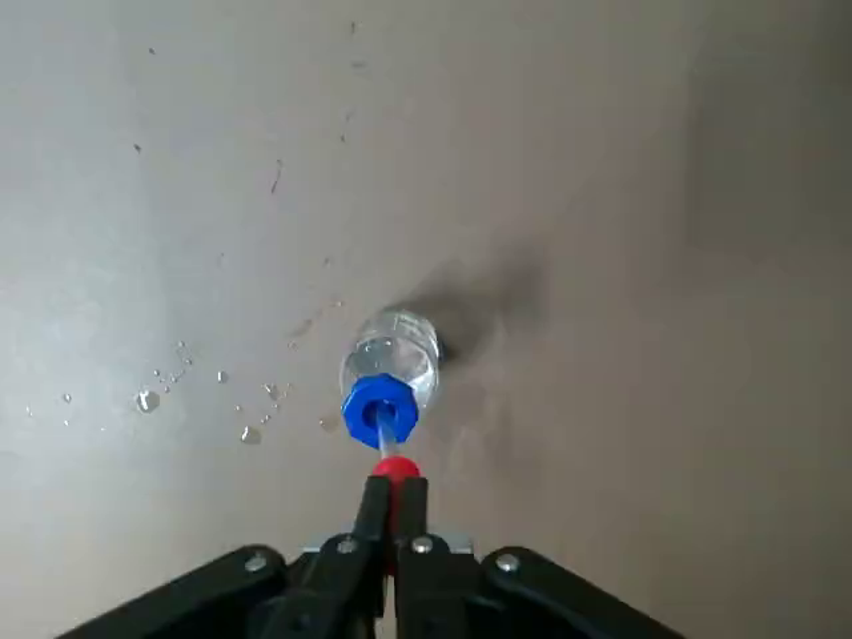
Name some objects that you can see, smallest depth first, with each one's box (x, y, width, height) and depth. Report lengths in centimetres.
- clear glass bottle: [339, 309, 100, 105]; 28.6 cm
- water droplet: [136, 390, 24, 24]; 35.7 cm
- water droplet: [318, 413, 23, 20]; 36.1 cm
- water droplet: [241, 426, 21, 19]; 36.4 cm

